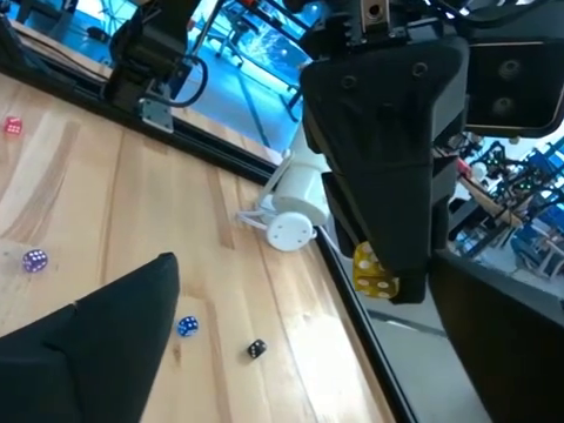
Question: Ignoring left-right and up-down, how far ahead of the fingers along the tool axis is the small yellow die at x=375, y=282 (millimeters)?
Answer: Estimated 8 millimeters.

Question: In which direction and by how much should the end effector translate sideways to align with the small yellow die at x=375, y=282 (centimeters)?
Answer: Looks like 2.0 centimeters right.

